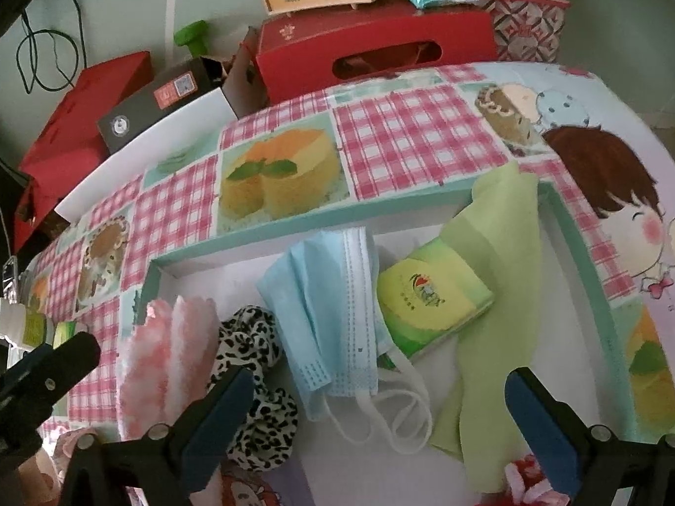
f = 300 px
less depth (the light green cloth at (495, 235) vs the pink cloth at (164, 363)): pink cloth
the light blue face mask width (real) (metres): 0.048
